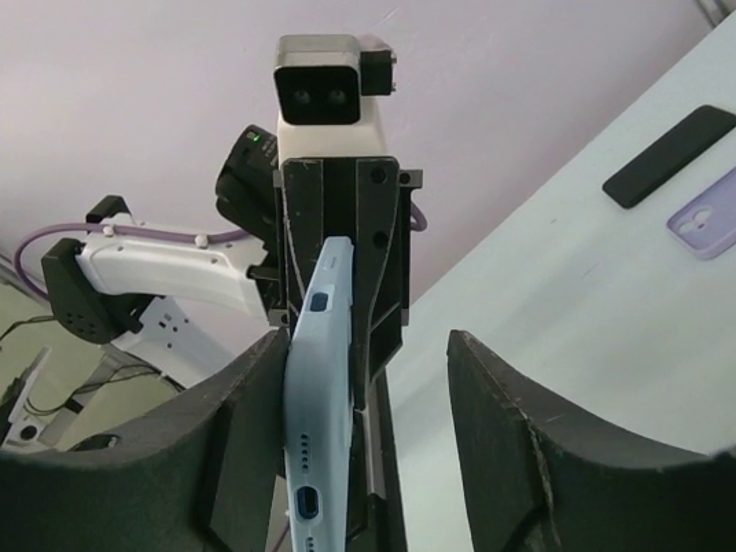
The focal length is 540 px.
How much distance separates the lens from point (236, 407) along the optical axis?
0.091m

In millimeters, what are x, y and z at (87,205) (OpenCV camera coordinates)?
(-440, -111, 840)

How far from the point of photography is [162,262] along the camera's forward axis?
45.1cm

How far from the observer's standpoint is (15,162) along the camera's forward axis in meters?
0.804

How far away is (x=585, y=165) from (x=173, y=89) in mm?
598

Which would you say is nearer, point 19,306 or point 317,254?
point 317,254

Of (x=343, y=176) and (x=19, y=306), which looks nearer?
(x=343, y=176)

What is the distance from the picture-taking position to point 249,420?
0.097 meters

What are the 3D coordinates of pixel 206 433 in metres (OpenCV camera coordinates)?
(-0.024, 0.023, 0.079)

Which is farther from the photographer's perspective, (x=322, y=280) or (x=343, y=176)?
(x=343, y=176)

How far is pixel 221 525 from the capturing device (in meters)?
0.081

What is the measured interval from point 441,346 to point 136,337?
0.394m

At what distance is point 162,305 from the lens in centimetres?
55.4

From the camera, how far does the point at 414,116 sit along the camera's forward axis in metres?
0.804

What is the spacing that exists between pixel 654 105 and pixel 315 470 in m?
0.756

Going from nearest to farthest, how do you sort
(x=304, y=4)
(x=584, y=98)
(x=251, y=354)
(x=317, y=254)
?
(x=251, y=354) < (x=317, y=254) < (x=304, y=4) < (x=584, y=98)

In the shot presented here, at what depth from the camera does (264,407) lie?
0.111 meters

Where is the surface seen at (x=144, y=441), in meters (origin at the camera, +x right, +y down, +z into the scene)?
(-0.030, 0.023, 0.073)

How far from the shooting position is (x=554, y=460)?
0.206 feet

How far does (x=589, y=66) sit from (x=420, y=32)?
0.255 metres

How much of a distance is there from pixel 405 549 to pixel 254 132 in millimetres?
436

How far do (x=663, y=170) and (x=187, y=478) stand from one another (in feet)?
2.162

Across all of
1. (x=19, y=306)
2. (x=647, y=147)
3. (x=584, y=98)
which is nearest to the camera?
(x=647, y=147)
